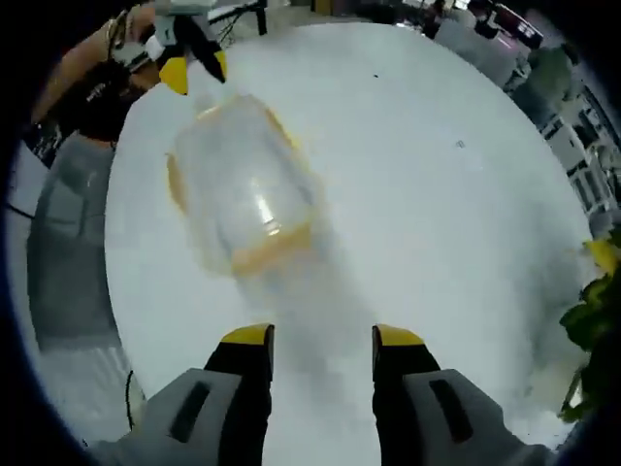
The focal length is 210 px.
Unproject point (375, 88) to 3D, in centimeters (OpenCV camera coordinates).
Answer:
(10.1, -26.6, 29.1)

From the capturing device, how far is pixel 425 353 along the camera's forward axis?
74 millimetres

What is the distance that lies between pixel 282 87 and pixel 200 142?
0.564ft

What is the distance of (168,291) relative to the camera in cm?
19.0

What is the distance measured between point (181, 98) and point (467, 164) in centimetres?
58.4

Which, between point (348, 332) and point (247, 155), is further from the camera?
point (247, 155)

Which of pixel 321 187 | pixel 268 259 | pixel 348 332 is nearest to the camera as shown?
pixel 348 332

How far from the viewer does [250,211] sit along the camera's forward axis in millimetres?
219

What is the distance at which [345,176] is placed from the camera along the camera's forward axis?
0.230 metres

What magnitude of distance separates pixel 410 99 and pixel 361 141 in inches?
6.67

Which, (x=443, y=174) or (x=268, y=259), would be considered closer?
(x=268, y=259)

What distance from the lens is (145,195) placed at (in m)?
0.232

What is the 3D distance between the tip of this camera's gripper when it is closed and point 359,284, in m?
0.072

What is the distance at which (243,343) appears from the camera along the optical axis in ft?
0.260

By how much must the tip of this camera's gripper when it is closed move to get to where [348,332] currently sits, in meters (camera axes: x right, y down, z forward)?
(0.017, 0.036, 0.052)

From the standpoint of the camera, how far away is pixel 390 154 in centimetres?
24.1

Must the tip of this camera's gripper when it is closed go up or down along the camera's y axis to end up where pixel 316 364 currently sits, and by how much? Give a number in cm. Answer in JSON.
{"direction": "down", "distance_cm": 6.7}

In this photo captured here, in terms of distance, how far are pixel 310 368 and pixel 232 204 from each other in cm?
19.5

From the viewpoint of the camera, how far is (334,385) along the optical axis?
6.36 inches

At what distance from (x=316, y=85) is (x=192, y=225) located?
303 mm

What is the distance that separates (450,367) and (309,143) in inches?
12.71

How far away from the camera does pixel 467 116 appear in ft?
0.931

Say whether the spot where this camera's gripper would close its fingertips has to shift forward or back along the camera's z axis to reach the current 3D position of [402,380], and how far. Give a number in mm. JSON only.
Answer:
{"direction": "back", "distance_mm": 69}

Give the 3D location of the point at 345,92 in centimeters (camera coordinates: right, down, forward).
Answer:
(4.5, -24.3, 28.4)

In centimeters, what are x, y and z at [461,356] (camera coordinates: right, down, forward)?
(16.2, 13.7, 16.2)

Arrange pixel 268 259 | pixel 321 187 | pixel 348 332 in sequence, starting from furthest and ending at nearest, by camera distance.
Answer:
pixel 321 187, pixel 268 259, pixel 348 332

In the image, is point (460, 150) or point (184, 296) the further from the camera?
point (460, 150)
